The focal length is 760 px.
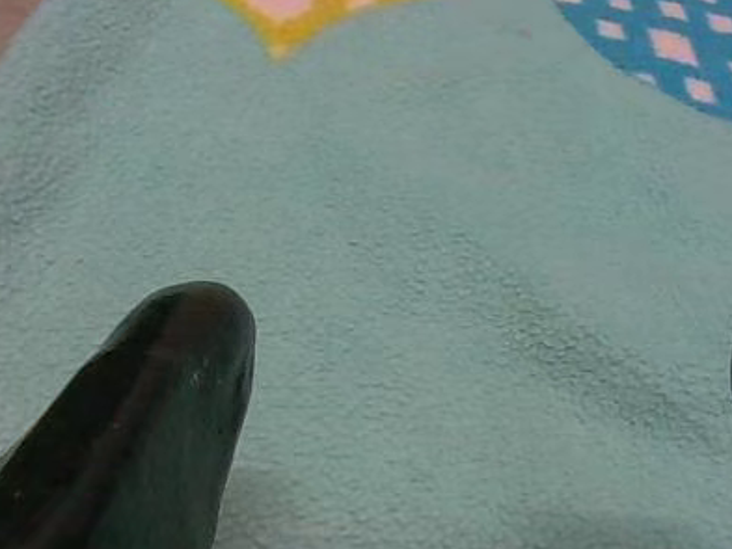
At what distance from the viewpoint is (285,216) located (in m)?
0.179

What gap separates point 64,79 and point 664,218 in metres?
0.157

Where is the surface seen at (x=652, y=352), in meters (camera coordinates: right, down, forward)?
(0.065, 0.018, 0.165)

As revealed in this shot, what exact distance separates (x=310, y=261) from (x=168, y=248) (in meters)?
0.030

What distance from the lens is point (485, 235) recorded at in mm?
184

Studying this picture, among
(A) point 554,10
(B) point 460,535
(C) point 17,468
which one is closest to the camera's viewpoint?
(C) point 17,468

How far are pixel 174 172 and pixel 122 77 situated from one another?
36 mm

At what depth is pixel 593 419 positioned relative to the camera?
0.152m

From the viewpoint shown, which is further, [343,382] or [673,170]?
[673,170]

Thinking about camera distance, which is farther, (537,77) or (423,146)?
(537,77)

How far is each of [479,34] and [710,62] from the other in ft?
0.282

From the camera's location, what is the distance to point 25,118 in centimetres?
18.2

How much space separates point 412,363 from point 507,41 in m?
0.131

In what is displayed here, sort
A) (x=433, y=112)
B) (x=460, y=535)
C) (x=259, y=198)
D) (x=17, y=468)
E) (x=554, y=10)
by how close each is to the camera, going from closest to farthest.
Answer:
(x=17, y=468) < (x=460, y=535) < (x=259, y=198) < (x=433, y=112) < (x=554, y=10)

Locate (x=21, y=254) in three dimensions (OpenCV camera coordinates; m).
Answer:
(-0.069, -0.004, 0.160)

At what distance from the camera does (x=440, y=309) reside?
16.7 centimetres

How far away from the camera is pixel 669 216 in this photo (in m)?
0.199

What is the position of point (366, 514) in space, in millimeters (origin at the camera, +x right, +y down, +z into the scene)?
(0, 43, 136)

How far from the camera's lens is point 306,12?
233mm

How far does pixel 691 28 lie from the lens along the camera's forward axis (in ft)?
0.884

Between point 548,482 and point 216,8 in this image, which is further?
point 216,8

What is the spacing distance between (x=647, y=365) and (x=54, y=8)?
17.5 cm

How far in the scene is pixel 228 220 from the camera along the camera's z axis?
0.577ft
